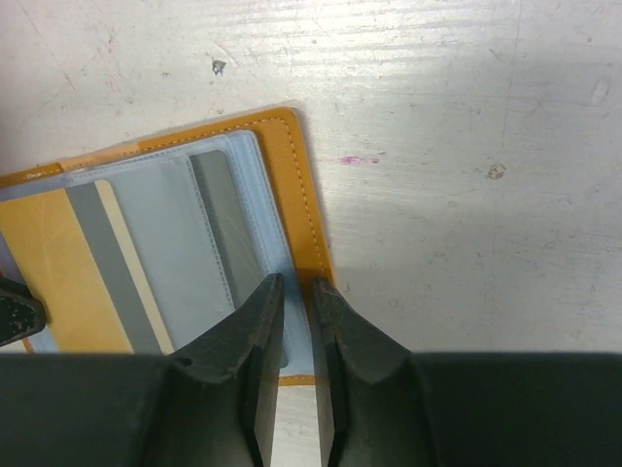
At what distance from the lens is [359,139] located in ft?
0.439

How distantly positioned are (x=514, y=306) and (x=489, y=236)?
0.025 metres

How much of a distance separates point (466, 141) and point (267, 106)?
0.208 ft

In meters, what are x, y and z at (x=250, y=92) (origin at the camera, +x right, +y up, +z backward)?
(-0.020, 0.046, -0.138)

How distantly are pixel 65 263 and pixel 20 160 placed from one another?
4.9 cm

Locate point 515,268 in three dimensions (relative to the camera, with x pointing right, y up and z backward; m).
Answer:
(0.064, -0.011, -0.133)

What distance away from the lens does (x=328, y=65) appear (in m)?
0.129

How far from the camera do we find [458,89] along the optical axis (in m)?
0.122

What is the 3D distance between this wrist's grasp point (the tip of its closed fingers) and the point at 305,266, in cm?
0.7

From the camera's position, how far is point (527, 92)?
117 millimetres

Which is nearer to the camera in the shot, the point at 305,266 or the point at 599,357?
the point at 599,357

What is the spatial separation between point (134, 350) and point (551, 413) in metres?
0.177

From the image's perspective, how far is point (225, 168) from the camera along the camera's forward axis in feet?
0.472

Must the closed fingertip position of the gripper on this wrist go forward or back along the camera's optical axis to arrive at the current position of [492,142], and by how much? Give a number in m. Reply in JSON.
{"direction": "back", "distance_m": 0.026}

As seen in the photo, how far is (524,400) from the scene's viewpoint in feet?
0.105

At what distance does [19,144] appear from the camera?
0.171m

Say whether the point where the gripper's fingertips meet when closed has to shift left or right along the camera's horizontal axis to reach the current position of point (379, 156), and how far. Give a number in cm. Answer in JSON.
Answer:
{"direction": "right", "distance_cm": 2.7}

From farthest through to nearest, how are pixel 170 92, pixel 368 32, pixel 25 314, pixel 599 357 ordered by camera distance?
pixel 25 314 > pixel 170 92 > pixel 368 32 > pixel 599 357

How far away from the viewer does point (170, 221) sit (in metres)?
0.154

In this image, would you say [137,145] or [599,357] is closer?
[599,357]

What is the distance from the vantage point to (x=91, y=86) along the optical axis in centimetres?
15.4

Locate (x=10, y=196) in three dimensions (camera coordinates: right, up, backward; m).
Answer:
(-0.124, 0.015, -0.171)

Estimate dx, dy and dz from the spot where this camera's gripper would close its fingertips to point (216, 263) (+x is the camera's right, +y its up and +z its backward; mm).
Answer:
(-30, 7, -6)

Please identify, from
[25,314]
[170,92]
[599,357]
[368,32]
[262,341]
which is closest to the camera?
[599,357]

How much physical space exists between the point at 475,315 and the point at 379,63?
0.285 ft

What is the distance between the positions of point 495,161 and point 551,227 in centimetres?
2.6
